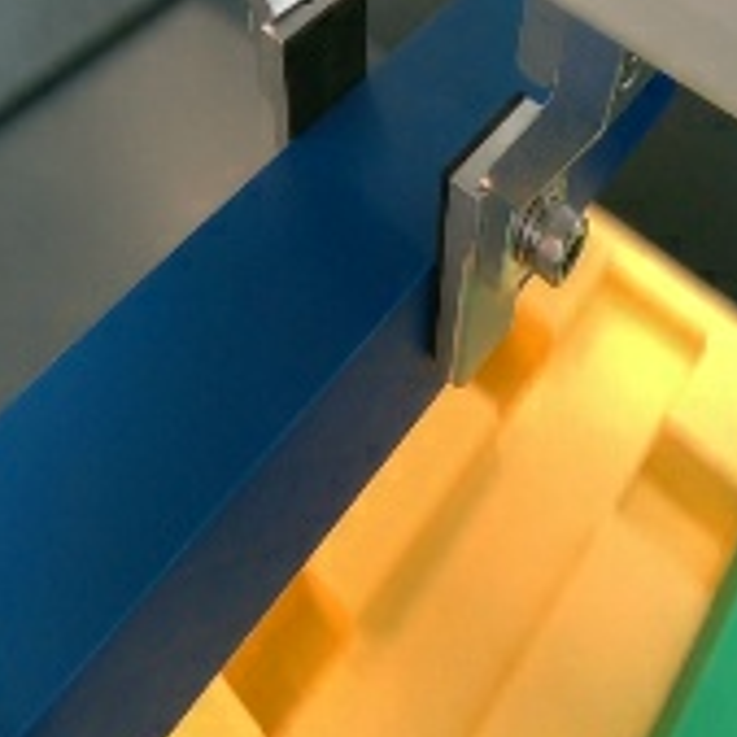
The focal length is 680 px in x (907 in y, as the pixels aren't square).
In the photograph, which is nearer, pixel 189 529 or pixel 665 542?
pixel 189 529

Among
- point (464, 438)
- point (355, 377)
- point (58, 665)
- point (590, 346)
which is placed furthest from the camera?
point (590, 346)

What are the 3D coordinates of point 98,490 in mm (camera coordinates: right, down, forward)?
(-40, 13, 98)

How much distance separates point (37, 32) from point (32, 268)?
0.388ft

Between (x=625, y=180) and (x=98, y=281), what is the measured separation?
244 mm

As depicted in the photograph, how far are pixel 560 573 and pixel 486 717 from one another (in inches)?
1.70

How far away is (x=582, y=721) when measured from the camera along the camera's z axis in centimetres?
17.3

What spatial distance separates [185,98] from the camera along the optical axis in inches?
14.74

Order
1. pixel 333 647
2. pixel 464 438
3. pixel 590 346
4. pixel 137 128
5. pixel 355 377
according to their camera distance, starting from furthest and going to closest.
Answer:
1. pixel 137 128
2. pixel 590 346
3. pixel 464 438
4. pixel 333 647
5. pixel 355 377

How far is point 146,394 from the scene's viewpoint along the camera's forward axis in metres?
0.106

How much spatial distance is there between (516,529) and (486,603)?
21 mm

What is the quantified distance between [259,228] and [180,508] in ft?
0.143

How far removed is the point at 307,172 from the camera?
0.130 metres

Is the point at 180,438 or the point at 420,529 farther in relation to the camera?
the point at 420,529

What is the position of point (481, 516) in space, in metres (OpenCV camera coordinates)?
(0.035, 0.034, 0.209)

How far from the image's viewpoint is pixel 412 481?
206 mm

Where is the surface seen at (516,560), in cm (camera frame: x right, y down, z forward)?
(4.4, 4.3, 20.2)

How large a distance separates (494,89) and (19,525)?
0.105 metres

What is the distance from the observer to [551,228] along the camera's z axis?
0.357 feet

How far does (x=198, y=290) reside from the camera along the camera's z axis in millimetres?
116

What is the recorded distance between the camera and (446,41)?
14.8cm

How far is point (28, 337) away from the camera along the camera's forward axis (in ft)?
0.974

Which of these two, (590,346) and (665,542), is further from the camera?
(590,346)
